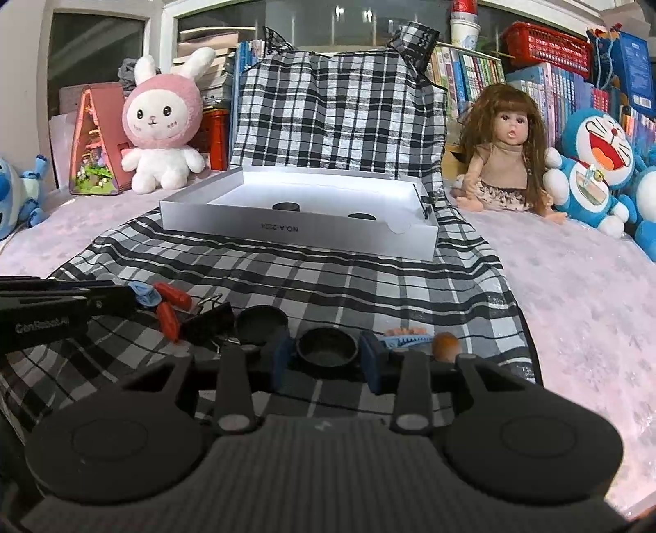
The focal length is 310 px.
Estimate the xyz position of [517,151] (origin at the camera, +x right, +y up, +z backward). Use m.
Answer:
(0.333, 0.191, -0.427)

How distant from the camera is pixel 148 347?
0.166 m

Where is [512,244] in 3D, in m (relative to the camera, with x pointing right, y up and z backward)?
(0.234, 0.021, -0.329)

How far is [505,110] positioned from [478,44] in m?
0.460

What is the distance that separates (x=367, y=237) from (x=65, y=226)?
45.9 cm

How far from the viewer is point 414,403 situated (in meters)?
0.063

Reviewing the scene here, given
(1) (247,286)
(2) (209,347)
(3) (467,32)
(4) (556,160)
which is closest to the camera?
(2) (209,347)

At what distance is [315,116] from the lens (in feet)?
1.683

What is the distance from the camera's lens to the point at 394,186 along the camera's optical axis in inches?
18.52

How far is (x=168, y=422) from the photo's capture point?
0.051 meters

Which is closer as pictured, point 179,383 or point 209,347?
point 179,383

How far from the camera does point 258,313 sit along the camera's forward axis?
0.597ft

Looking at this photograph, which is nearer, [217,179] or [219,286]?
[219,286]

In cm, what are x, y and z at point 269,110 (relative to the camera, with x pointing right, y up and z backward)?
(-10.5, 28.8, -52.7)

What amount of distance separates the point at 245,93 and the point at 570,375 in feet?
2.087

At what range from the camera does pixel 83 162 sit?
1.677 feet

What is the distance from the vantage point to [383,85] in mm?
495

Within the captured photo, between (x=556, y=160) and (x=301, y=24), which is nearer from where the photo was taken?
(x=556, y=160)

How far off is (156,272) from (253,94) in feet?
1.413

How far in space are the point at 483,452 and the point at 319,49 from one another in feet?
3.171

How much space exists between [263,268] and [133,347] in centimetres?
12.4

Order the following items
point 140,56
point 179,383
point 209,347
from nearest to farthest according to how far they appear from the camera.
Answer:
point 179,383 → point 209,347 → point 140,56

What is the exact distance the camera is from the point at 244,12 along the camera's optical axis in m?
0.713
